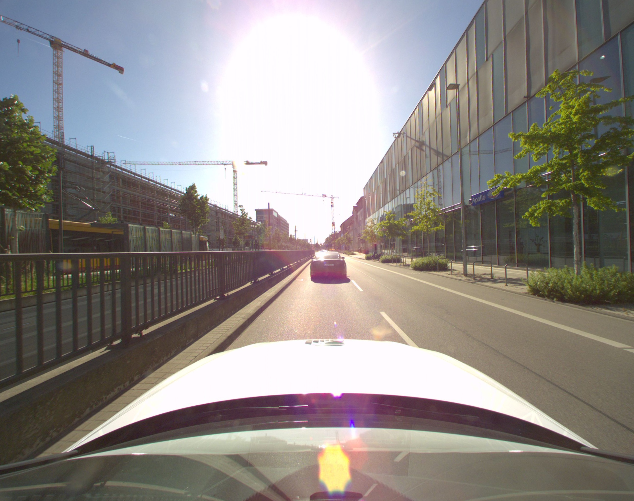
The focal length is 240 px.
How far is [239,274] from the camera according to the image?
616cm

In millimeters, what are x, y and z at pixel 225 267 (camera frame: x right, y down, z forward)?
(-2165, 402, 5334)

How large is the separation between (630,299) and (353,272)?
1099 centimetres

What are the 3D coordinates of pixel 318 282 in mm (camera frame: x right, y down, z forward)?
(-138, 1585, 11335)

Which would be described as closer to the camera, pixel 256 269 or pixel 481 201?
pixel 256 269

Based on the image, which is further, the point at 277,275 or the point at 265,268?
the point at 277,275

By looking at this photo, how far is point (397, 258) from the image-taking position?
26303 mm

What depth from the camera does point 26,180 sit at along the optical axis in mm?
7260

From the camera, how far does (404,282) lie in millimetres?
10881

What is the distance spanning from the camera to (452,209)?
2015 centimetres

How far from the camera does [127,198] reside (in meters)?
52.5

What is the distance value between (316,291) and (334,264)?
3.21 m

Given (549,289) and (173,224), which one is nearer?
(549,289)

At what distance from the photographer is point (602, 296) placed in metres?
6.33

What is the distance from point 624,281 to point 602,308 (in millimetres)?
1218

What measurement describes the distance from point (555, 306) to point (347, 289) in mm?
5977

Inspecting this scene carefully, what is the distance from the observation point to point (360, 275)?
13.9 m

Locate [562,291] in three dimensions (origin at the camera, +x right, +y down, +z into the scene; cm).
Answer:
(686, 120, 675)

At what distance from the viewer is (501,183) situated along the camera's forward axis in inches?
337

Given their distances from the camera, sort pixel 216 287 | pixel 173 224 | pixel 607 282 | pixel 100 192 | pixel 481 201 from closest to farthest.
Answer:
pixel 216 287 < pixel 607 282 < pixel 481 201 < pixel 100 192 < pixel 173 224

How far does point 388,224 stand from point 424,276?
1403 centimetres

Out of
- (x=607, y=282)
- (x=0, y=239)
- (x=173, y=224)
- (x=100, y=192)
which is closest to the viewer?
(x=607, y=282)

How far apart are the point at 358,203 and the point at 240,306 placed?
68.8 metres
